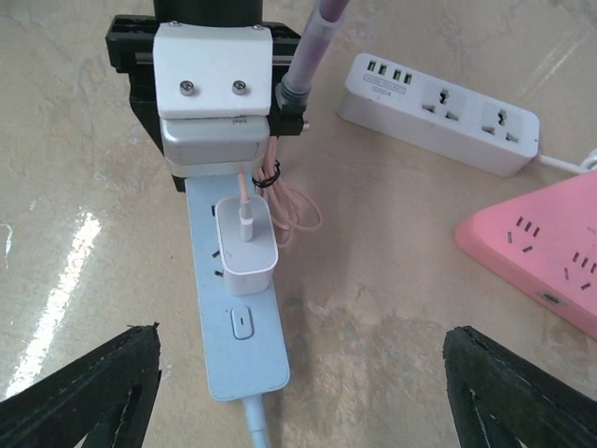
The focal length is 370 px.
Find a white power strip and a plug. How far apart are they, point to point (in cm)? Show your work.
White power strip: pixel (395, 100), depth ≈ 28.3 cm
Plug: pixel (249, 260), depth ≈ 17.7 cm
Difference across the image ≈ 15.0 cm
Depth difference = 28.3 − 17.7 = 10.6 cm
Distance = √(difference across the image² + depth difference²) = √(15.0² + 10.6²) = 18.4 cm
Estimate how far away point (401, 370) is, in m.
0.230
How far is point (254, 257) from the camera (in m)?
0.178
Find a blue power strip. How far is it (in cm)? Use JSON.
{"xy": [245, 366], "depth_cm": 19.5}
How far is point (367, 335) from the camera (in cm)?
23.7
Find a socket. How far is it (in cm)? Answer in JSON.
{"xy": [535, 238], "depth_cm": 24.3}
